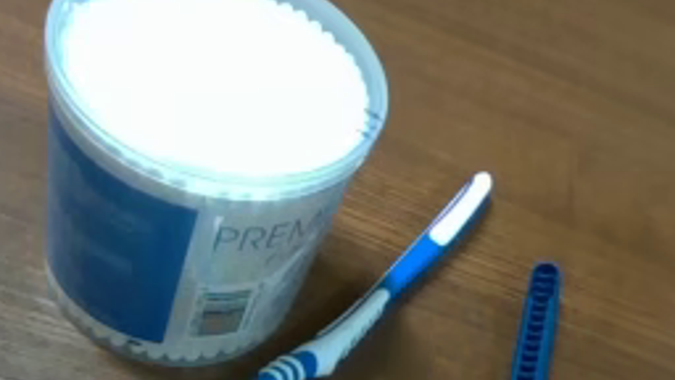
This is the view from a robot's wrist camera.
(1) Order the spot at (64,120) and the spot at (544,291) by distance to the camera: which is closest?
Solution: The spot at (64,120).
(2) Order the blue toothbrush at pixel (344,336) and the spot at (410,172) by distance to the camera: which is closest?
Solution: The blue toothbrush at pixel (344,336).
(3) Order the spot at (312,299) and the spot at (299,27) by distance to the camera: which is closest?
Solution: The spot at (299,27).
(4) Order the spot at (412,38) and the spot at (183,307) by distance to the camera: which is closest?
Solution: The spot at (183,307).
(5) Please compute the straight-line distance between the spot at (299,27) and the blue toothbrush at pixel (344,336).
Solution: Approx. 90 mm.
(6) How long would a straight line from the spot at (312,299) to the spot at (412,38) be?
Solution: Approx. 156 mm.
